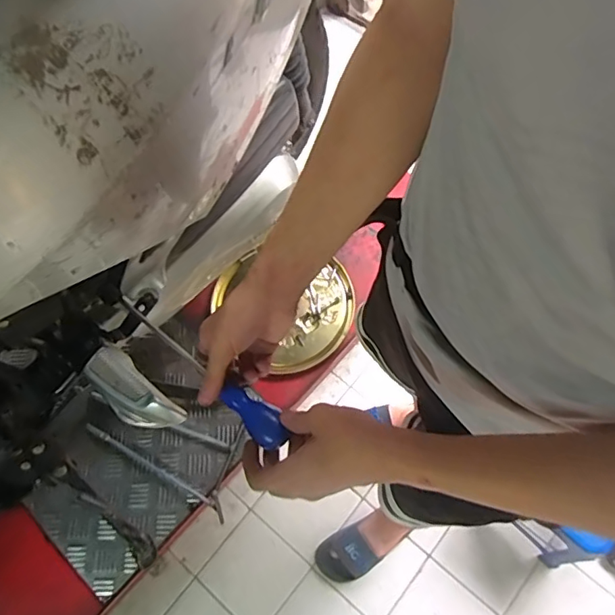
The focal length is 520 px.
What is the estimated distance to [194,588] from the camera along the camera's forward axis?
1167 millimetres

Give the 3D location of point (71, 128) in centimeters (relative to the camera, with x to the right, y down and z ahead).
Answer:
(-15.8, -11.9, 34.6)

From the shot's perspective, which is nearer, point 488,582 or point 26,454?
point 26,454

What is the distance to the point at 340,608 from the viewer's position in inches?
45.49

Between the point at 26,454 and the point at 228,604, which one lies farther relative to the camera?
the point at 228,604

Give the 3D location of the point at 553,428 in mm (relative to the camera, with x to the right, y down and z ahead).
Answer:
(187, 92, 395)

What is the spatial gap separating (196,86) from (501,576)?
4.000 ft

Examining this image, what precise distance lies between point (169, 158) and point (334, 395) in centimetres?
100.3

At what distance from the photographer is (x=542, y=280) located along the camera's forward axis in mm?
282

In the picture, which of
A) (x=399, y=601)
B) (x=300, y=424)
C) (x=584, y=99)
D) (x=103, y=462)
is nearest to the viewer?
(x=584, y=99)

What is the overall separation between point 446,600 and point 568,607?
0.882ft

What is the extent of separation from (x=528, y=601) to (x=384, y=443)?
41.13 inches

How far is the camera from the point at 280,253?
450 mm

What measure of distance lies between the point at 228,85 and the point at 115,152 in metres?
0.12

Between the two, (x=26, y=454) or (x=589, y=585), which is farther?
(x=589, y=585)

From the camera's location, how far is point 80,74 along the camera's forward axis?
1.095 ft

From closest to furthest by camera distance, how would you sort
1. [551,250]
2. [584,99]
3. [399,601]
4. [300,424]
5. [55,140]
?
1. [584,99]
2. [551,250]
3. [55,140]
4. [300,424]
5. [399,601]

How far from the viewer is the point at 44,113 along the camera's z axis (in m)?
0.33

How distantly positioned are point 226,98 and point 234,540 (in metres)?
1.06

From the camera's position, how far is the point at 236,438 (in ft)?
2.87

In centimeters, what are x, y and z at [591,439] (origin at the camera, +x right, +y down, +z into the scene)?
(18.2, 8.5, 33.2)

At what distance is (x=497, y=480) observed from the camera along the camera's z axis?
33.3 centimetres

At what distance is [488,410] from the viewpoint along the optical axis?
0.44 m
